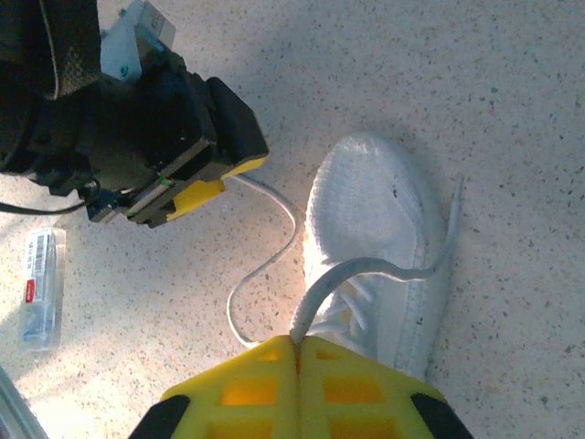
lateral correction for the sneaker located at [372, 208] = right
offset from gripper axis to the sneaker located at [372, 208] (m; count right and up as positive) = 0.049, -0.022
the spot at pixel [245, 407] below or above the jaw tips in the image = below
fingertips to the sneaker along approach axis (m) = 0.145
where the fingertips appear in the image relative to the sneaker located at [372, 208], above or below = below
